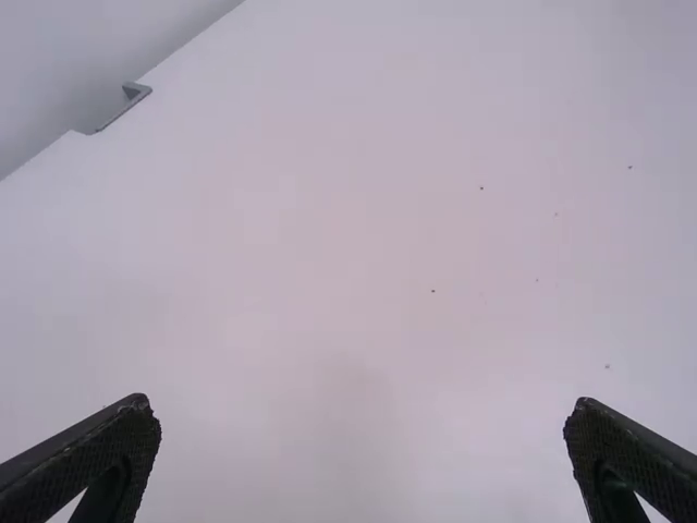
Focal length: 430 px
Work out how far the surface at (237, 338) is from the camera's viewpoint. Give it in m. 0.199 m
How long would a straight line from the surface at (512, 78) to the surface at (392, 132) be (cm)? 9.3 cm
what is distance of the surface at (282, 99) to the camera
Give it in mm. 312 mm
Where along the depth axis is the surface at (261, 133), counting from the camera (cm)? 29.1 cm
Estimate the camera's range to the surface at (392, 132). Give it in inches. 10.6 in
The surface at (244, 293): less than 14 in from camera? Yes
